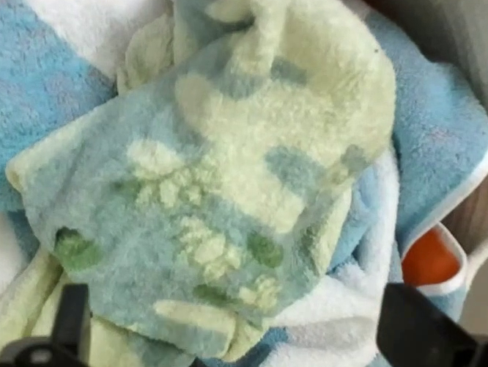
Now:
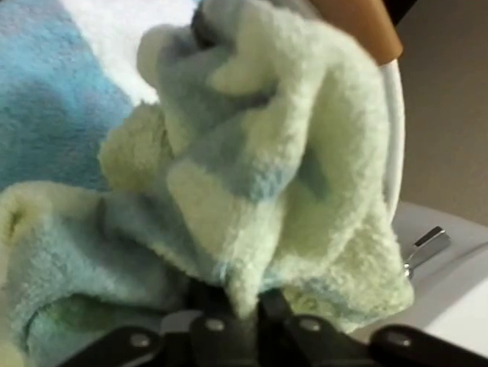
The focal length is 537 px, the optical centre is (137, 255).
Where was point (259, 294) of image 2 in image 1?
moved
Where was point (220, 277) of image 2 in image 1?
moved
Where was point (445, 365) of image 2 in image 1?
on the gripper
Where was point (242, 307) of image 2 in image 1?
moved
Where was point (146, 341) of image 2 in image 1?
on the gripper
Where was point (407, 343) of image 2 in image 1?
on the gripper
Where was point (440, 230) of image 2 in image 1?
out of view
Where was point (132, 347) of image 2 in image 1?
on the gripper
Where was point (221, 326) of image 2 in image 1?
on the gripper
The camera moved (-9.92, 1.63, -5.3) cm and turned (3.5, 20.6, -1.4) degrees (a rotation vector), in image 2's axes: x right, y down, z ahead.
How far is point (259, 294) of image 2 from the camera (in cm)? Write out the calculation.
Match in image 1: it moved, so can't triangulate
Depth ~ 14.7 cm
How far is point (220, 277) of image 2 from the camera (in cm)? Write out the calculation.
Match in image 1: it moved, so can't triangulate
Depth ~ 14.3 cm
